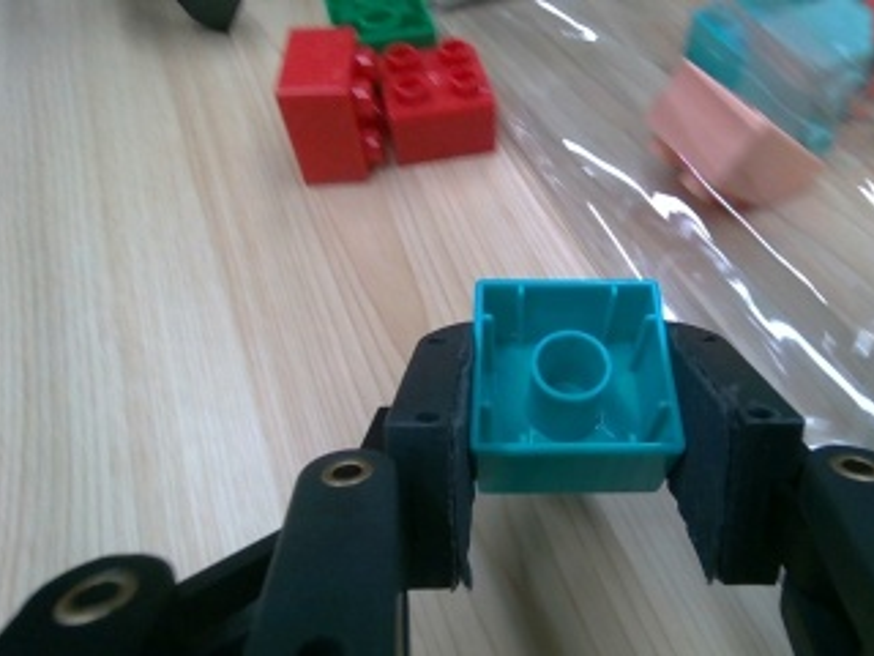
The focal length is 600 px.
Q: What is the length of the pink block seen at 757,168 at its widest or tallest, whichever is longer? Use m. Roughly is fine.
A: About 0.05 m
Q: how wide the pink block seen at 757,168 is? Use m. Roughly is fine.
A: About 0.02 m
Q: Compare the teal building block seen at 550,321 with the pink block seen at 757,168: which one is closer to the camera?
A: The teal building block
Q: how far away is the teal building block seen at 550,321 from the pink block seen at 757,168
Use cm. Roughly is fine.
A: About 9 cm
